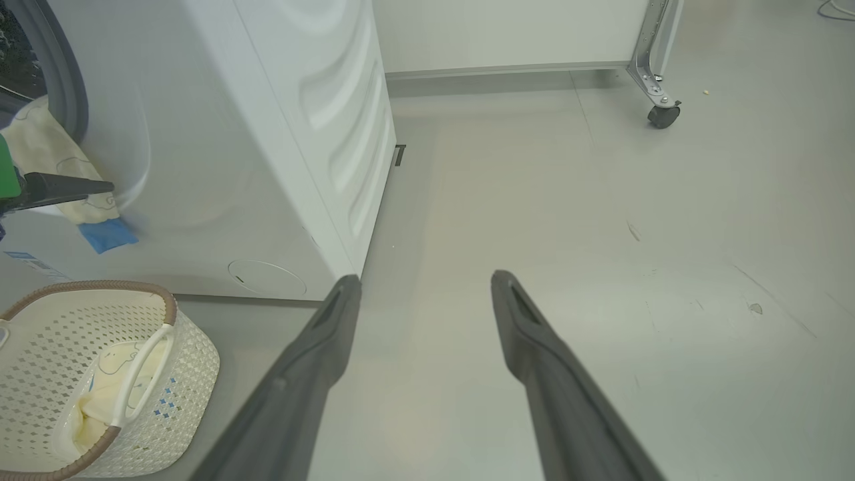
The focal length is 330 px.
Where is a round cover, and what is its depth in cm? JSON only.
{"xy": [265, 276], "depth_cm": 47.1}
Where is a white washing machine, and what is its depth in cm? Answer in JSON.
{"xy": [266, 167], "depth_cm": 30.2}
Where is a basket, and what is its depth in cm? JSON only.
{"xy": [167, 307], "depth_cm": 39.3}
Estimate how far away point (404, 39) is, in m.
0.783
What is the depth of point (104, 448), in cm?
29.4
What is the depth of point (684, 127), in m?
0.737
